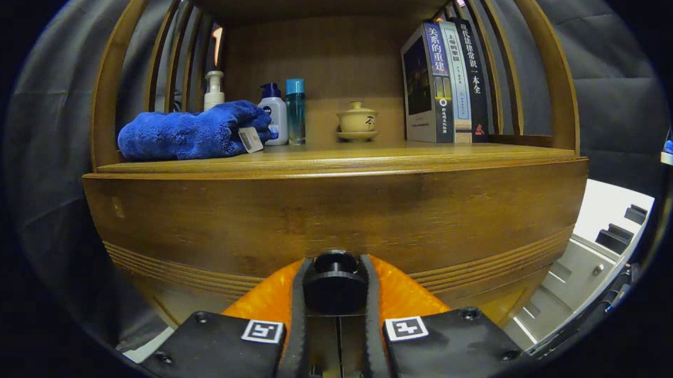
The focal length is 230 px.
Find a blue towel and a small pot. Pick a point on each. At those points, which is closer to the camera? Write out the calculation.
Blue towel: pixel (178, 135), depth ≈ 19.4 cm
Small pot: pixel (357, 119), depth ≈ 42.5 cm
Compare the depths: 19.4 < 42.5
Closer to the camera: blue towel
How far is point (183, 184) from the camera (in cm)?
16.0
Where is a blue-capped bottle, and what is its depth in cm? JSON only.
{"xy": [294, 82], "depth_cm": 41.5}
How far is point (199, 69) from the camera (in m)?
0.383
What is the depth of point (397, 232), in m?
0.166
